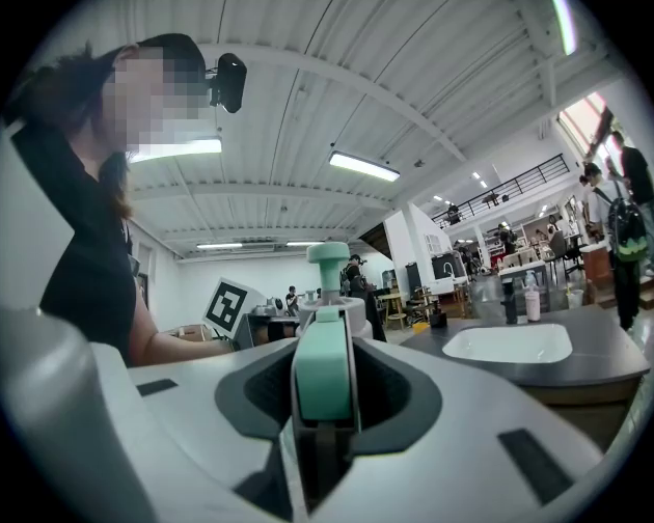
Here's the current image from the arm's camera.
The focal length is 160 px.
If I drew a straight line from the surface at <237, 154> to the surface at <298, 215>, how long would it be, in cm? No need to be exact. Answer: 202 cm
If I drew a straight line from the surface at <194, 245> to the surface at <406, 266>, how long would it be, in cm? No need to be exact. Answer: 584 cm
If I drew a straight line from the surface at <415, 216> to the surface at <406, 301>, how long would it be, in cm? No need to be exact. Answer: 201 cm
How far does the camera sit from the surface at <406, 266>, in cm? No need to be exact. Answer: 362 cm
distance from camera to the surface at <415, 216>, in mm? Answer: 3157 mm
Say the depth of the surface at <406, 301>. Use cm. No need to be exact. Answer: 349 cm
